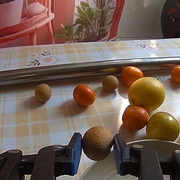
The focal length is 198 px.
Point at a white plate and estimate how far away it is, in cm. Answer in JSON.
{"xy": [92, 176], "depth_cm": 20.3}
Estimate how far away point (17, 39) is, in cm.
62.7
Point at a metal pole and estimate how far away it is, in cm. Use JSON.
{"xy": [58, 74], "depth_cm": 34.2}
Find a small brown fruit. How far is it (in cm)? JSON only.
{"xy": [97, 142], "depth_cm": 13.8}
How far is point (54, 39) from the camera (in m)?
0.790
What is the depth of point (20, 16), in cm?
59.1
